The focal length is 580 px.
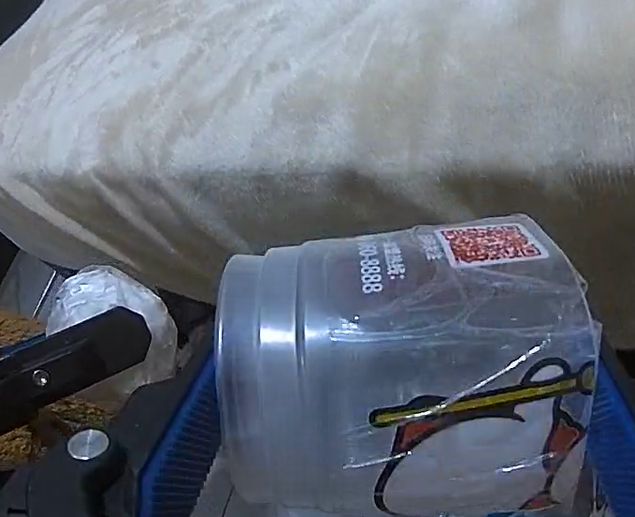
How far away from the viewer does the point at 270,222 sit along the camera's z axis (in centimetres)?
27.7

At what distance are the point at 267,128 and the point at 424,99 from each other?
76 millimetres

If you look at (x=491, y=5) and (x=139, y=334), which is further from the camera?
(x=491, y=5)

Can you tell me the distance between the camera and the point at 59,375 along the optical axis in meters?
0.16

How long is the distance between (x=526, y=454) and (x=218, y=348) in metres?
0.06

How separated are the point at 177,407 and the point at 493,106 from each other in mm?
151

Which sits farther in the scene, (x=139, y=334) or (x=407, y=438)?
(x=139, y=334)

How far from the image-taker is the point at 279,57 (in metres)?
0.26

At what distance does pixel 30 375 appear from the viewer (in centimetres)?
14.9

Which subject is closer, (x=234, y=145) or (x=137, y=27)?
(x=234, y=145)

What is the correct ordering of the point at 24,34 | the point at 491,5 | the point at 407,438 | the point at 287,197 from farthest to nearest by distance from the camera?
the point at 24,34 > the point at 287,197 > the point at 491,5 > the point at 407,438

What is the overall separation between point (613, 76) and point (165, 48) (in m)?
0.26

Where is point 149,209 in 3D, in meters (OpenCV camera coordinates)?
(-0.096, -0.026, 0.318)

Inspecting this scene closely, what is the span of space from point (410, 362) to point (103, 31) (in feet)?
1.33

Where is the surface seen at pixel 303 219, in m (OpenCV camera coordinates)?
(-0.007, -0.018, 0.265)

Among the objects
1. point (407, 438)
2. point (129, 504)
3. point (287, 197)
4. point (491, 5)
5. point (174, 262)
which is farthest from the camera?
point (174, 262)

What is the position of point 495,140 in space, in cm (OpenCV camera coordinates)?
(6.2, -4.1, 19.1)

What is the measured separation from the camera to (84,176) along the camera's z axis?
1.095 feet

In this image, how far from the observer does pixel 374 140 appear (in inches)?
8.60

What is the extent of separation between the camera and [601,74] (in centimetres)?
16.7

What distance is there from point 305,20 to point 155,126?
9.8 cm

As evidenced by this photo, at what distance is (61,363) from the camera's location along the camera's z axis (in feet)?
0.52

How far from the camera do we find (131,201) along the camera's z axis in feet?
1.06
